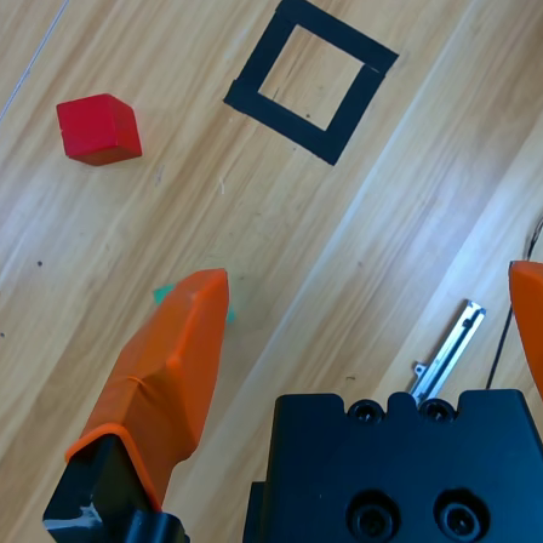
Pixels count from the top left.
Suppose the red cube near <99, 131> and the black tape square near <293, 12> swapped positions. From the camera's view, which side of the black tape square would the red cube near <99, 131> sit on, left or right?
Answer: right
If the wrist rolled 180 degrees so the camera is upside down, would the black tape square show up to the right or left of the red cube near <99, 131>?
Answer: left
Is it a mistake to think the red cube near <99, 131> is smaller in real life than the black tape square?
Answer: no
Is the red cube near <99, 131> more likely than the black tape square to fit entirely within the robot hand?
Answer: yes
